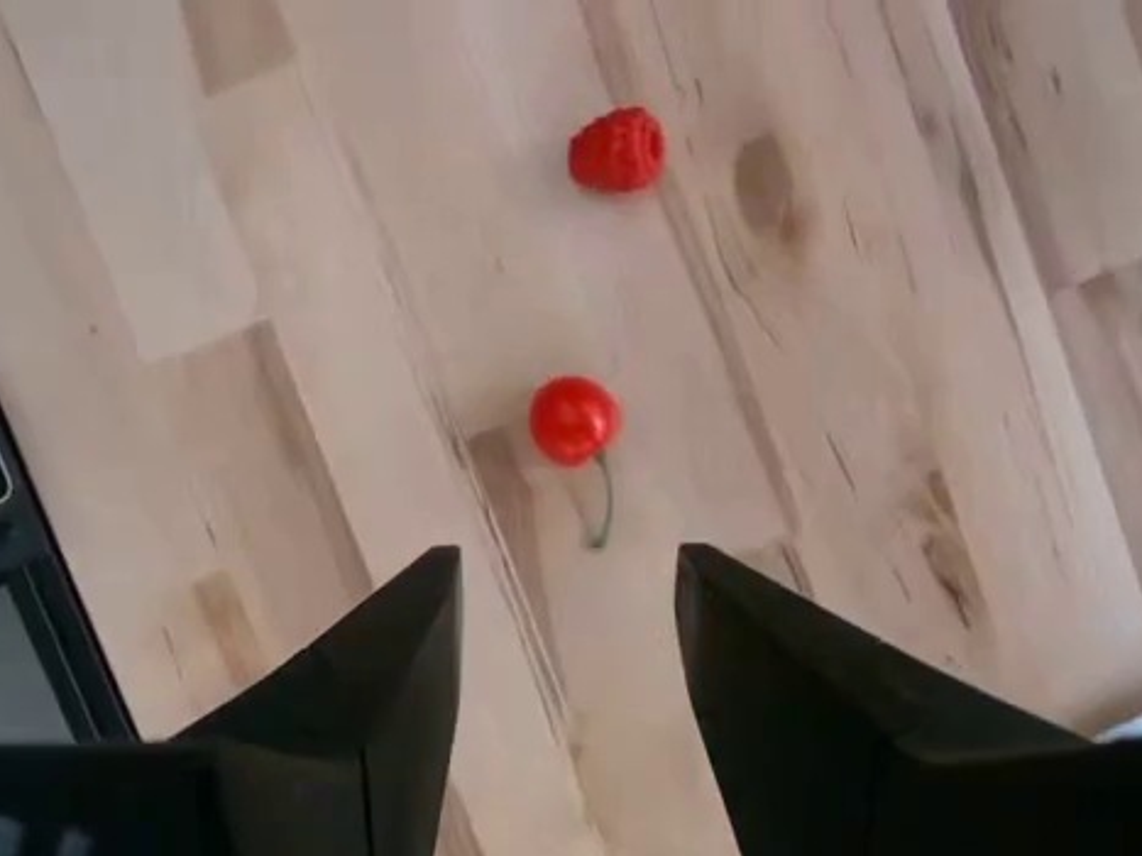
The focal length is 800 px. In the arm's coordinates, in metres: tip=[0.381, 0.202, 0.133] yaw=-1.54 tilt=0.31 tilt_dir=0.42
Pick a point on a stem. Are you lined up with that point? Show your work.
Stem: pixel (605, 502)
Spot straight below the gripper: (594, 471)
Error right in the picture ≈ 0.003 m
Error up in the picture ≈ -0.009 m
Picture right, in the arm's axes = (cos(yaw), sin(yaw)) = (cos(-1.54), sin(-1.54)) = (0.031, -1.000)
Picture up, in the arm's axes = (-sin(yaw), cos(yaw)) = (1.000, 0.031)
Move = error right × picture right + error up × picture up = 0.003 × (0.031, -1.000) + (-0.009) × (1.000, 0.031) = (-0.009, -0.003) m
Goal = tip + move = (0.381, 0.202) + (-0.009, -0.003) = (0.372, 0.199) m
Length of the move = √((-0.009)² + (-0.003)²) = 0.009 m
Lined up (within 0.02 m)? 0.009 < 0.02, so yes
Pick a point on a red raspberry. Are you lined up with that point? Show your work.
Red raspberry: pixel (617, 147)
Spot straight below the gripper: (594, 471)
Error right in the picture ≈ 0.005 m
Error up in the picture ≈ 0.091 m
Picture right, in the arm's axes = (cos(yaw), sin(yaw)) = (cos(-1.54), sin(-1.54)) = (0.031, -1.000)
Picture up, in the arm's axes = (-sin(yaw), cos(yaw)) = (1.000, 0.031)
Move = error right × picture right + error up × picture up = 0.005 × (0.031, -1.000) + 0.091 × (1.000, 0.031) = (0.091, -0.002) m
Goal = tip + move = (0.381, 0.202) + (0.091, -0.002) = (0.472, 0.200) m
Length of the move = √(0.091² + (-0.002)²) = 0.091 m
Lined up (within 0.02 m)? 0.091 ≥ 0.02, so no
